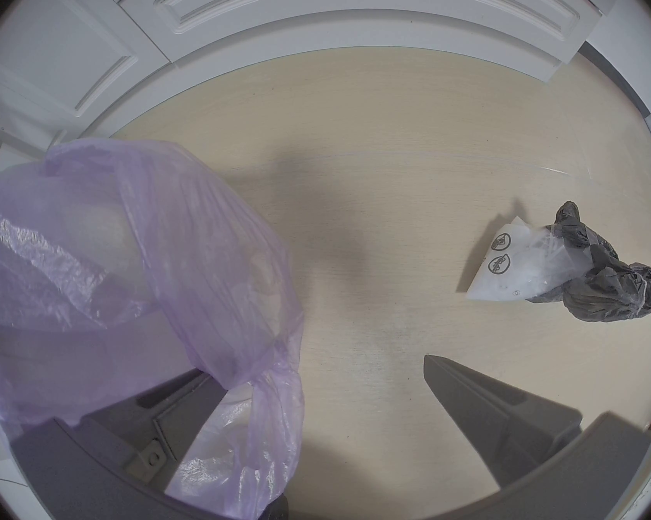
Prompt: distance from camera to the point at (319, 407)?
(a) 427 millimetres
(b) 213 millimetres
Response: (b) 213 millimetres

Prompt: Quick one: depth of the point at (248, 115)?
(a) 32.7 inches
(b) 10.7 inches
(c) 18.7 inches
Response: (b) 10.7 inches

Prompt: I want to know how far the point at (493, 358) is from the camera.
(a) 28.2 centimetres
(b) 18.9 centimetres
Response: (b) 18.9 centimetres

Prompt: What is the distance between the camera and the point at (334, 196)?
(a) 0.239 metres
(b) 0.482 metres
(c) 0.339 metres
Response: (a) 0.239 metres

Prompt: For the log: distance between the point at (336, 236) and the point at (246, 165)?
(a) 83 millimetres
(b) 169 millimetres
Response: (b) 169 millimetres

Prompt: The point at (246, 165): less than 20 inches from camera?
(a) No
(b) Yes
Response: (b) Yes

